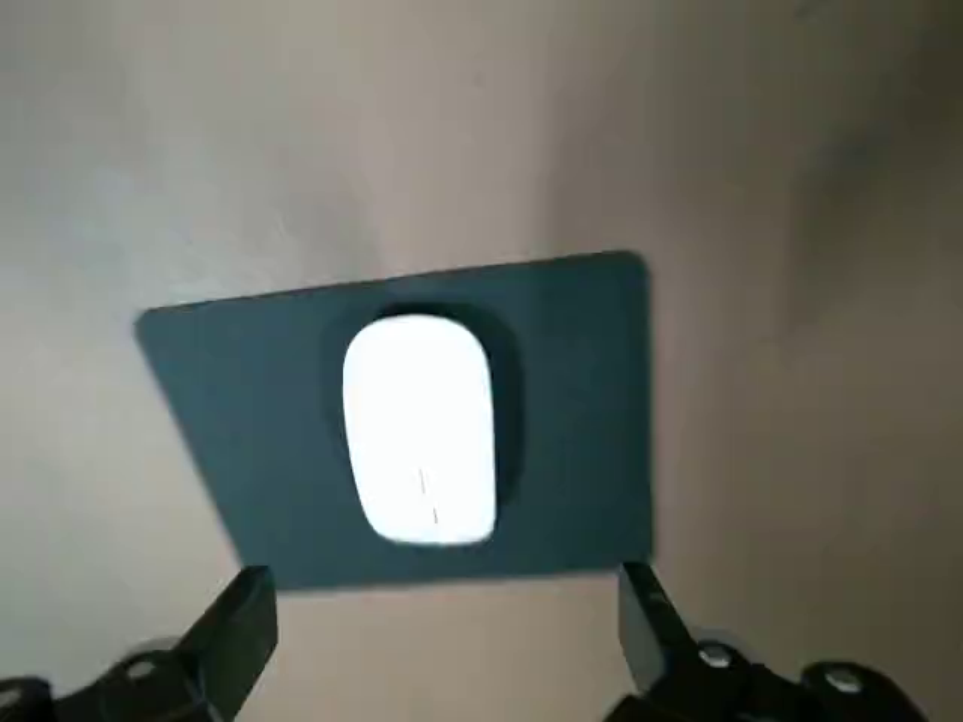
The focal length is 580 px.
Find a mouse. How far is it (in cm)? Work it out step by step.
Position in the image: (422, 424)
Endpoints: (346, 434), (493, 426)
Size in pixels = sqrt((493 - 346)^2 + (434 - 426)^2) = 147 px
Real size: about 6.3 cm
Depth = focal length * real size / size in pixels = 580 * 6.3 / 147 = 24.9 cm
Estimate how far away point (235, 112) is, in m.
0.20
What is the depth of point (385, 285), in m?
0.23
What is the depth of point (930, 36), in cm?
18.4
